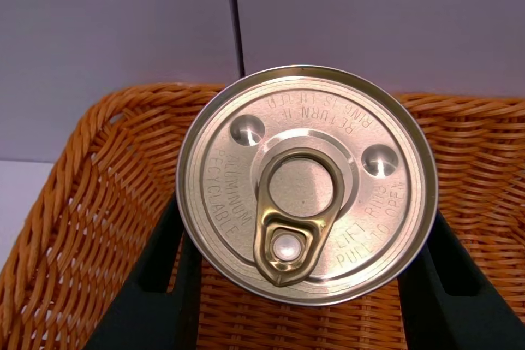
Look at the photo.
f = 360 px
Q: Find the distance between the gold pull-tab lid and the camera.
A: 88 millimeters
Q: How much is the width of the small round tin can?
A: 70 millimeters
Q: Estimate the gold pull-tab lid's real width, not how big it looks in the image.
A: 19 millimeters
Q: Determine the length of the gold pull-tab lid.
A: 35 millimeters
